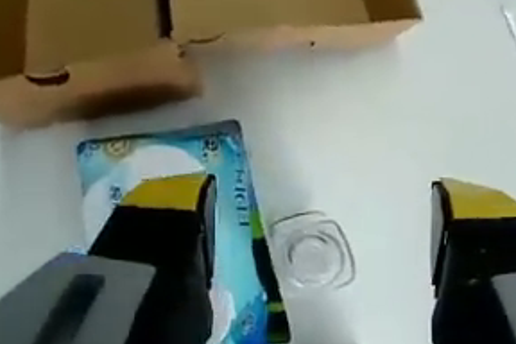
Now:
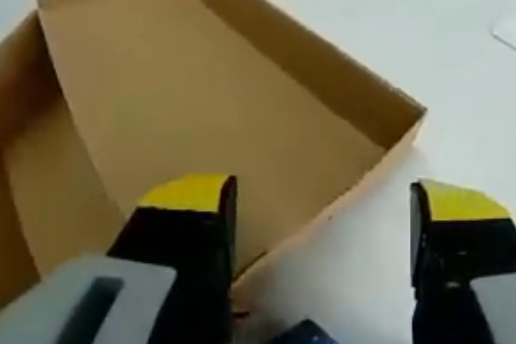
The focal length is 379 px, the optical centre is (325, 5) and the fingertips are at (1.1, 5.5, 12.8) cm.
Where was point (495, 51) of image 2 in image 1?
[496, 22]
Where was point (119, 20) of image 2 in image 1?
out of view
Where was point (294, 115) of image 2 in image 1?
out of view
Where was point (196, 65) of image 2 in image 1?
out of view
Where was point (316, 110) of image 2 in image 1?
out of view
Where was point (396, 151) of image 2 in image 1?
[378, 28]
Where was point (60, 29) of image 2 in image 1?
out of view
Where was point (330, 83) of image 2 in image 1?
out of view
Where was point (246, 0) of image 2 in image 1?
out of view
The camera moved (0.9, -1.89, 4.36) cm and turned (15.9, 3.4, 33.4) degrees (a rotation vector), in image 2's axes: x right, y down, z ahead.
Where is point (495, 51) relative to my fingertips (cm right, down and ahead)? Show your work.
Match in image 1: (496, 22)
Lens distortion: too large to triangulate
Depth by eye ≈ 27.1 cm
Right of the camera ≈ 13.1 cm
Down from the camera ≈ 3.5 cm
From the fingertips = (right, down, depth) - fingertips = (13.1, 3.5, 27.1) - (1.1, 5.5, 12.8) = (12.0, -2.0, 14.3) cm
Is that point where the fingertips would close? no
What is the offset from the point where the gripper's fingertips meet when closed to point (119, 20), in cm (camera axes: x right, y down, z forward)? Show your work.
Match in image 1: out of view, so can't triangulate
Depth by eye ≈ 28.8 cm
Right of the camera ≈ -17.5 cm
Down from the camera ≈ 1.3 cm
From the fingertips = (right, down, depth) - fingertips = (-17.5, 1.3, 28.8) - (1.1, 5.5, 12.8) = (-18.6, -4.2, 16.0) cm
Is that point where the fingertips would close? no
